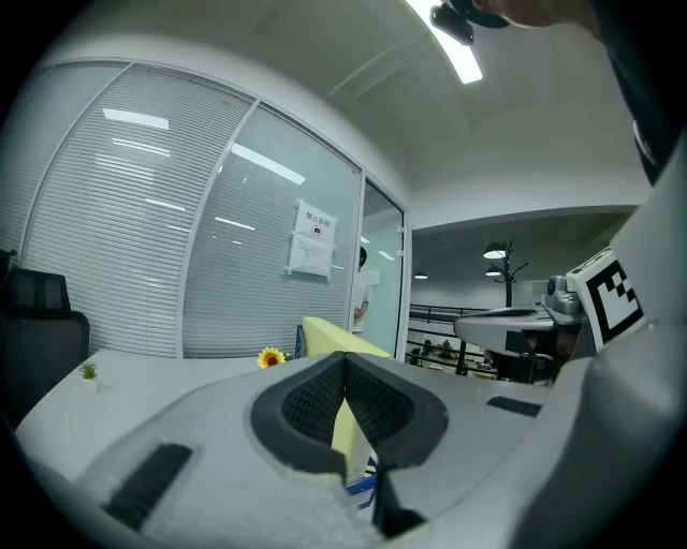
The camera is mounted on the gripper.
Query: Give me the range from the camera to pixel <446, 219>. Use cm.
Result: The depth is 187.7 centimetres.
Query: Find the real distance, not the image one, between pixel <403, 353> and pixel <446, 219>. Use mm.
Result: I get 1842 millimetres.
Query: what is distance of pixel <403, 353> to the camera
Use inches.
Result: It's 73.8 inches away.
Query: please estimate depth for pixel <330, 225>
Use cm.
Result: 116.1 centimetres from the camera.
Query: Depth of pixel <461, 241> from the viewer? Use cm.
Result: It's about 405.6 centimetres away.
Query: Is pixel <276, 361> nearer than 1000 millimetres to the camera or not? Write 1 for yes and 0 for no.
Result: 1
